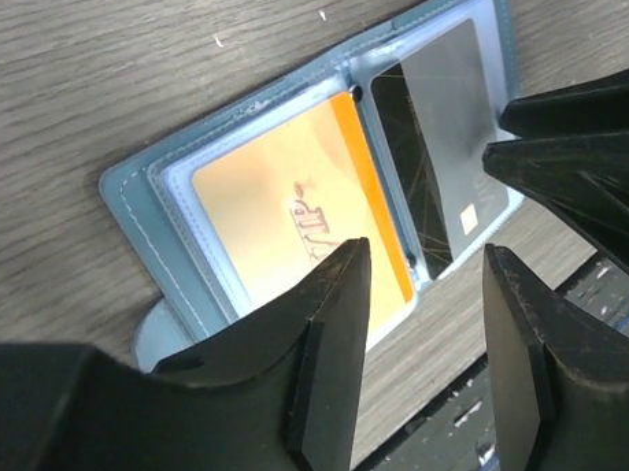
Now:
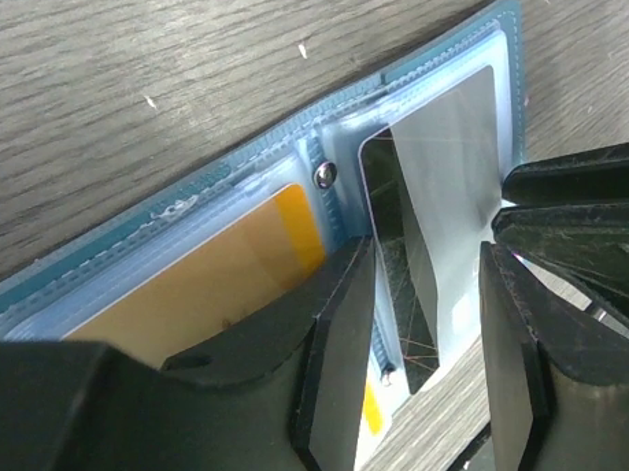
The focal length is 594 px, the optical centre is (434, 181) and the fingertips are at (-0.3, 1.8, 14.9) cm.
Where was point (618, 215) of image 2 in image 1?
[572, 145]
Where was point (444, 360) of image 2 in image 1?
[457, 256]
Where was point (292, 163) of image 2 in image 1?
[337, 80]
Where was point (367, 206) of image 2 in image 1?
[374, 130]
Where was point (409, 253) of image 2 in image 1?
[419, 162]
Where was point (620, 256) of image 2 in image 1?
[579, 181]
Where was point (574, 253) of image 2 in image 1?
[545, 180]
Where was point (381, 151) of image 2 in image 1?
[385, 87]
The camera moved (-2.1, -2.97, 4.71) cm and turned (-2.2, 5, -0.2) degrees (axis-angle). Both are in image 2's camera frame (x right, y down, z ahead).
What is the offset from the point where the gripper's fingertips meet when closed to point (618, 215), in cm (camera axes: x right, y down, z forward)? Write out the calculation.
Match in image 1: (572, 145)
Lens distortion: small
Corrected for the turn = (572, 145) rotated by (2.2, -5, 0.2) degrees = (519, 123)
Parallax in x = 519 − 618 = -99 px
Pixels from centre = 519 − 434 = 85 px
Depth = (focal length × move right − pixels from centre × move ahead) / parallax = (594 × (-2.1) − 85 × 4.71) / (-99) = (-1247.4 − 400.35) / (-99) = -1647.75 / (-99) = 16.6 cm
Right of the camera = (x − centre x) × depth / focal length = (618 − 434) × 16.6 / 594 = 5.1 cm
Down from the camera = (y − centre y) × depth / focal length = (215 − 181) × 16.6 / 594 = 1.0 cm
From the fingertips = (right, down, depth) − fingertips = (5.1, 1.0, 16.6) − (-0.3, 1.8, 14.9) = (5.4, -0.8, 1.7) cm
Is that point where the fingertips would close? no
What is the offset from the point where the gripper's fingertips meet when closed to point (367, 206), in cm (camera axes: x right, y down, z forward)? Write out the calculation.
Match in image 1: (374, 130)
Lens distortion: small
Corrected for the turn = (374, 130) rotated by (2.2, -5, 0.2) degrees = (321, 106)
Parallax in y = 106 − 206 = -100 px
Pixels from centre = 106 − 181 = -75 px
Depth = (focal length × move down − pixels from centre × move ahead) / parallax = (594 × (-2.97) − (-75) × 4.71) / (-100) = (-1764.18 − (-353.25)) / (-100) = -1410.93 / (-100) = 14.1 cm
Right of the camera = (x − centre x) × depth / focal length = (367 − 434) × 14.1 / 594 = -1.6 cm
Down from the camera = (y − centre y) × depth / focal length = (206 − 181) × 14.1 / 594 = 0.6 cm
From the fingertips = (right, down, depth) − fingertips = (-1.6, 0.6, 14.1) − (-0.3, 1.8, 14.9) = (-1.3, -1.2, -0.8) cm
Is that point where the fingertips would close? maybe
